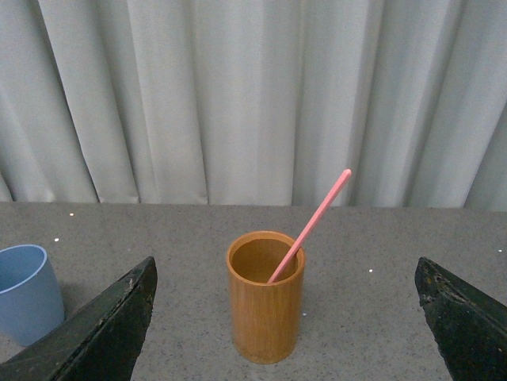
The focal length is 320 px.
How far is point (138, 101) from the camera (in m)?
0.550
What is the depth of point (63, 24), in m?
0.459
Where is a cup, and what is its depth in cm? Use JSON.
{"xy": [264, 309], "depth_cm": 30.8}
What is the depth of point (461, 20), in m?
0.497
